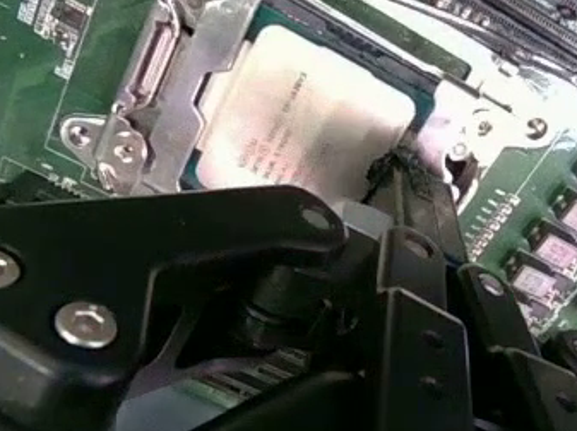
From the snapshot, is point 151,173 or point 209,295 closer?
point 209,295

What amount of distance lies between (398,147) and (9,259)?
0.108 m

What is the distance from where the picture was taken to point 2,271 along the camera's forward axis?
78mm

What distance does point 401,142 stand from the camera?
15.7 cm

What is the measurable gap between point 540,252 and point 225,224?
0.314ft

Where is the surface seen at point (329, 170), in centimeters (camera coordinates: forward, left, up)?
(16.1, -1.0, 1.1)

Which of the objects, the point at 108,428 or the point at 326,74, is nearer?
the point at 108,428

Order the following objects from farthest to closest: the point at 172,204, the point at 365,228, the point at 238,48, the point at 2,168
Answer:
the point at 2,168 > the point at 238,48 > the point at 365,228 > the point at 172,204

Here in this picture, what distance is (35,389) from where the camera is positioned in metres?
0.071

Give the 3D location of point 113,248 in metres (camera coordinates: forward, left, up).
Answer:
(0.088, 0.022, -0.004)

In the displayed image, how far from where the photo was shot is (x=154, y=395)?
208 millimetres

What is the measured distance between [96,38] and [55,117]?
0.077 ft

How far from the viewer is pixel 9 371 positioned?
71 mm

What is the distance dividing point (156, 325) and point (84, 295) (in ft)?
0.070

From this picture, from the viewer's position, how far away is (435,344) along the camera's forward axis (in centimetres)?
9.3

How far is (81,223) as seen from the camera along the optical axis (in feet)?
0.295

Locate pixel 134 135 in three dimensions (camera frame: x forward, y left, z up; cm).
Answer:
(16.6, 3.6, 1.9)

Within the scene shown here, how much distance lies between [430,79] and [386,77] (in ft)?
0.033

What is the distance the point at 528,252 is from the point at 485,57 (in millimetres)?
53

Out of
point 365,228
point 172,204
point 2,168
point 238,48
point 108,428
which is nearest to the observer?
point 108,428

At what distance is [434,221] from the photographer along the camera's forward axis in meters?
0.142

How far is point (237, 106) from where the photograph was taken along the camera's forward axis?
0.157 meters

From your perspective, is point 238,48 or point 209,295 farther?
point 238,48
